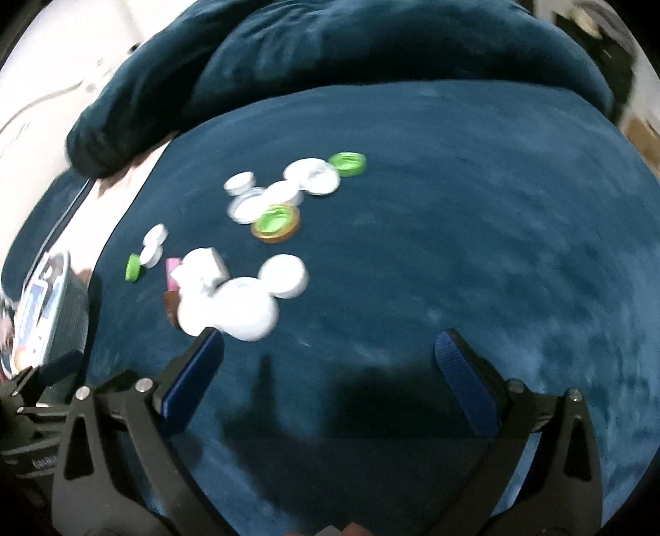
The distance between the lens and pixel <434, 431> is 9.9 centimetres.
Along the camera's viewing axis, pixel <272, 51> is 33.2 centimetres out.
Measured from the camera, pixel <470, 106> is 25.6 centimetres away.
As far as I can tell, pixel <148, 255> is 22.2 centimetres from the camera.
